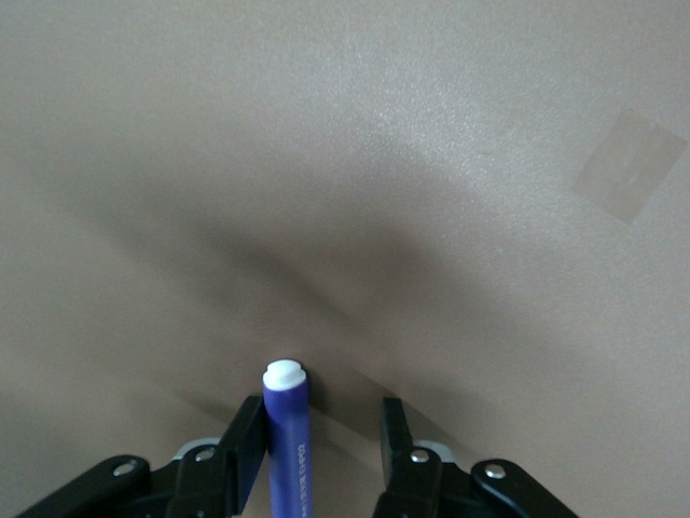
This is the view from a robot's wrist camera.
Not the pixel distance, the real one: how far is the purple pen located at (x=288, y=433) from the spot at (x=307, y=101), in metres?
0.110
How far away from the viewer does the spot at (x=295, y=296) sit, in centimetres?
14.6
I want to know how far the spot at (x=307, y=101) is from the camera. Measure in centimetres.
13.2
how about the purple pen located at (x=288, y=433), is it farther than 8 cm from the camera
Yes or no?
yes
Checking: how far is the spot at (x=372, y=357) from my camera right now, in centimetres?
14.8
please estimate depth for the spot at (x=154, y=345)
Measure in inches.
6.1
